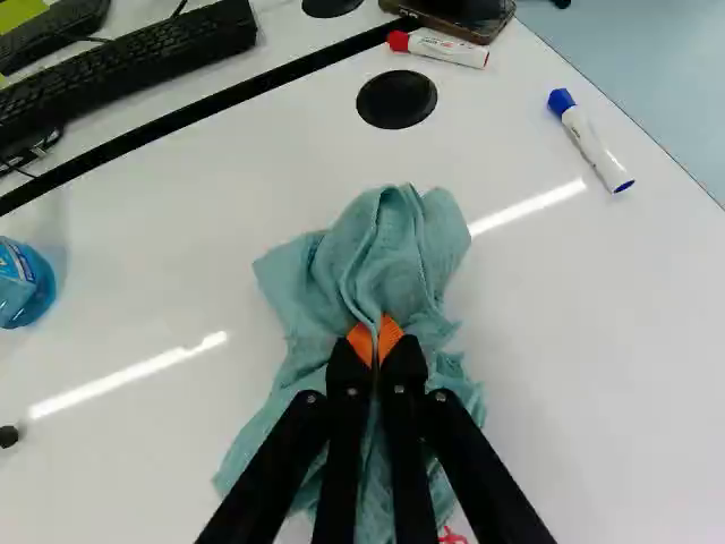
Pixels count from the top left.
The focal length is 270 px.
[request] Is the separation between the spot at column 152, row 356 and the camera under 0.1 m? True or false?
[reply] false
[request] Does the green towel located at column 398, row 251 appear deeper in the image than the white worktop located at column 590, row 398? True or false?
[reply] false
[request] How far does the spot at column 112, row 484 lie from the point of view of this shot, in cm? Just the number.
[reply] 19.7
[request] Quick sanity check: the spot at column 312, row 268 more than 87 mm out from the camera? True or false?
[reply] true
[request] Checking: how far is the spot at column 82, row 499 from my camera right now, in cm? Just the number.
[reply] 19.4
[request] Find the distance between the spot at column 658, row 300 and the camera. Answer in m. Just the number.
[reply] 0.203
